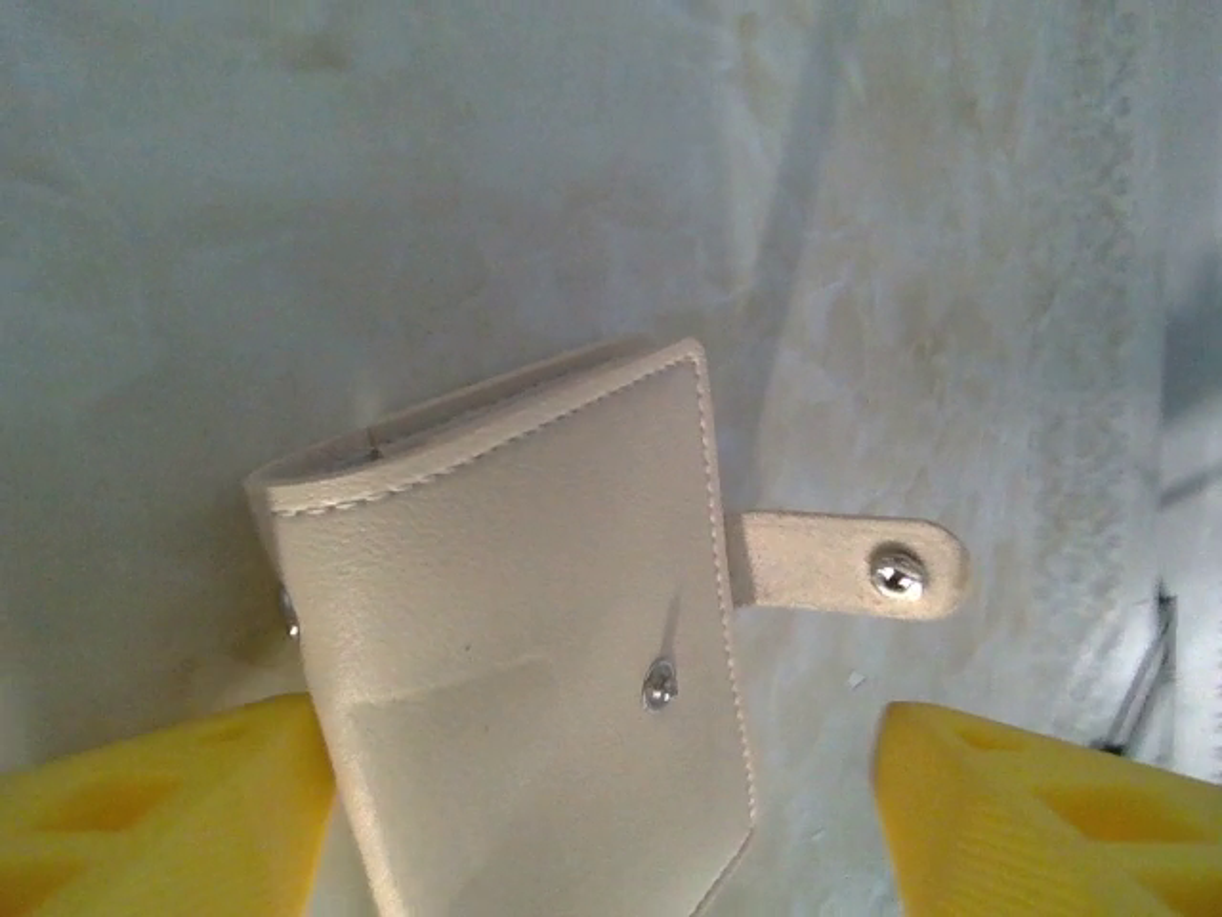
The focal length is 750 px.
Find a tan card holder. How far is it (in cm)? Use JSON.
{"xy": [503, 562], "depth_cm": 9.6}
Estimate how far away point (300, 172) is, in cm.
9.6
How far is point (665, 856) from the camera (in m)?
0.13
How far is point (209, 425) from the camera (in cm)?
9.0
